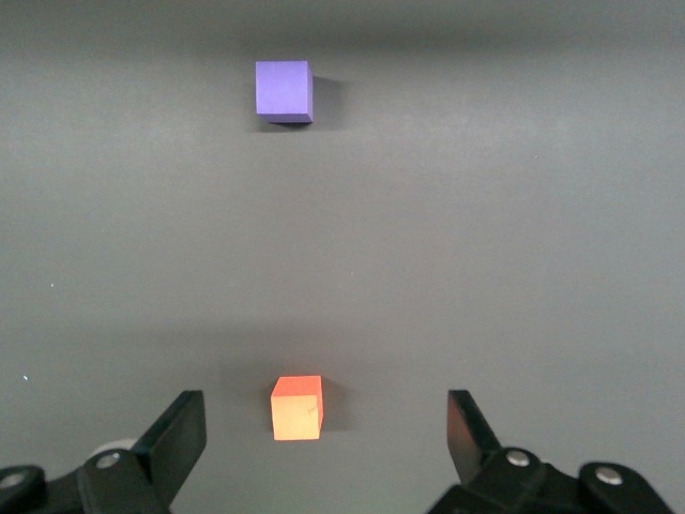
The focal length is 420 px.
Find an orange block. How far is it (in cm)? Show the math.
Location: (298, 407)
Edges: (297, 376), (297, 440)
Apparent size = 440 − 376 = 64 px
Real size ≈ 8.4 cm
Distance = focal length × real size / apparent size = 420 × 8.4 / 64 = 55.1 cm
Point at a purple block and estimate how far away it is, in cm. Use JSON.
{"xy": [283, 89], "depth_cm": 48.5}
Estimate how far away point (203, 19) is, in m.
0.53
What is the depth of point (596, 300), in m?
0.57
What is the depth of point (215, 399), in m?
0.61
